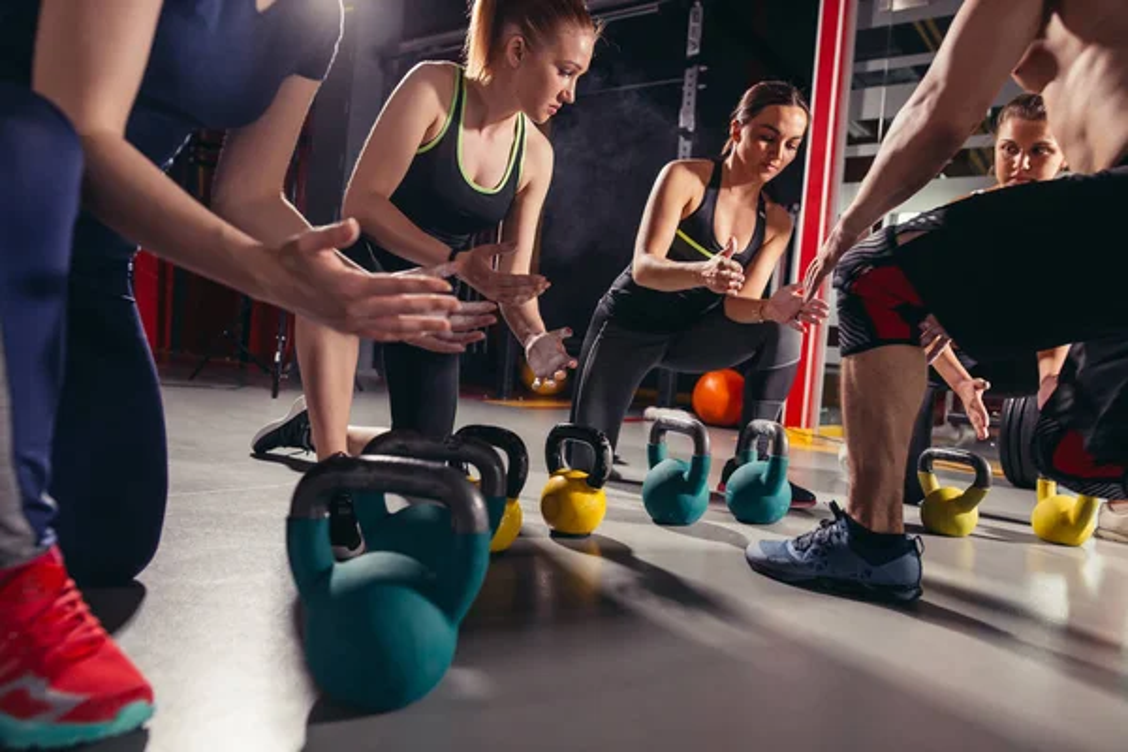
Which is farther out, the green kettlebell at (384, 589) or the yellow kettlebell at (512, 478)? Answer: the yellow kettlebell
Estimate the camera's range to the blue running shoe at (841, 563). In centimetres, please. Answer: 172.7 cm
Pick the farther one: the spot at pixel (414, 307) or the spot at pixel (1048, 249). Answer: the spot at pixel (1048, 249)
